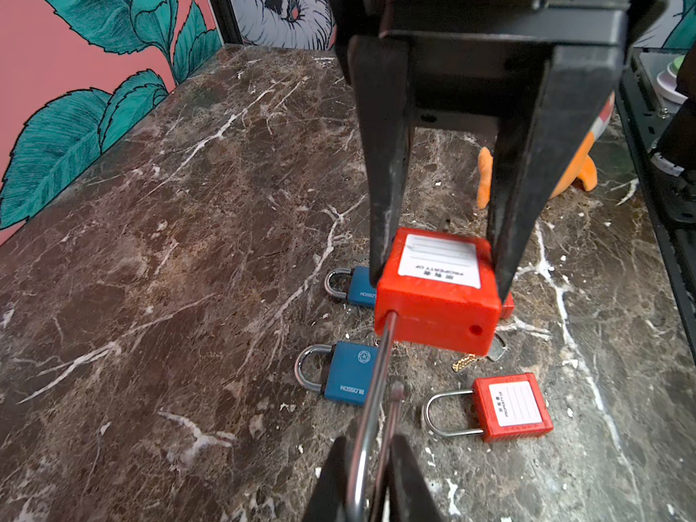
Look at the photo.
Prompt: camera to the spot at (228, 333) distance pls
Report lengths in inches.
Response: 12.4 inches.

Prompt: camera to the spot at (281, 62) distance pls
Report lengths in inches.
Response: 25.0 inches.

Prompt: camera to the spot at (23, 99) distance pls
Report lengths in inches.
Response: 17.6 inches.

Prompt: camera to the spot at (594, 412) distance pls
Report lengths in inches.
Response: 9.6 inches.

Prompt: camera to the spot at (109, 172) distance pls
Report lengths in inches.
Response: 18.9 inches.

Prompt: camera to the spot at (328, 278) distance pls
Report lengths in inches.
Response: 13.1 inches.

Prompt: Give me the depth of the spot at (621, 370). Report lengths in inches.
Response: 10.1 inches.

